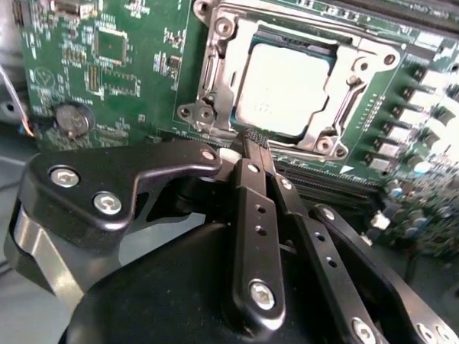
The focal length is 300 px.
Question: Estimate the camera's range to the board located at column 125, row 56.
Answer: 0.160 m

Question: closest to cam between the cpu located at column 284, row 90 and the spot at pixel column 165, row 281?
Answer: the spot at pixel column 165, row 281

Question: depth of the cover located at column 217, row 71
Answer: 0.154 m

Question: Range to the spot at pixel column 334, row 312?
Answer: 0.068 m

Question: From the camera, how far is the spot at pixel column 303, row 7?
Answer: 0.138 m

Question: Looking at this photo, what's the depth of the spot at pixel column 141, row 184?
Answer: 0.089 m

Question: Q: distance between the cpu located at column 284, row 90 and the board located at column 125, row 56?
Answer: 0.087 m

Question: In terms of distance from the camera, does the spot at pixel column 231, row 250 exceed the spot at pixel column 231, row 108?
Answer: no

